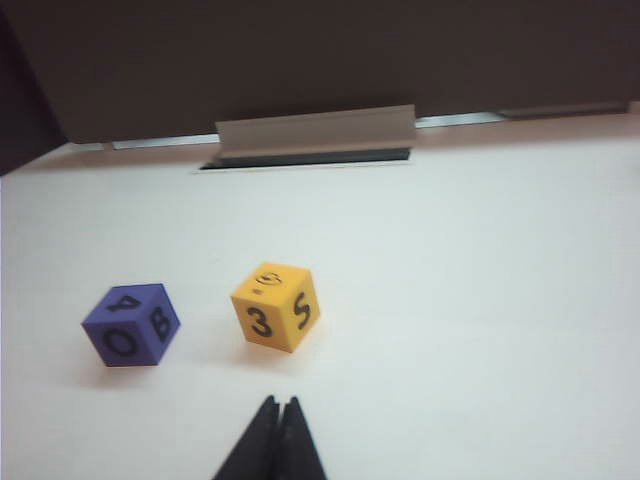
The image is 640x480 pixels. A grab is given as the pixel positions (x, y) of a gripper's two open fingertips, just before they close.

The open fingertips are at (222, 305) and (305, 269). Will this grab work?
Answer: No

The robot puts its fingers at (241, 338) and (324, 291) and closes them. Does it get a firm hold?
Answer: Yes

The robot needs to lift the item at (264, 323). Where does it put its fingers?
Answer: [[231, 329], [323, 291]]

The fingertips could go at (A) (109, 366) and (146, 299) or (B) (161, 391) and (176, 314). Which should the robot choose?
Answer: A

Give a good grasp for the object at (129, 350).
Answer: [[83, 345], [176, 335]]

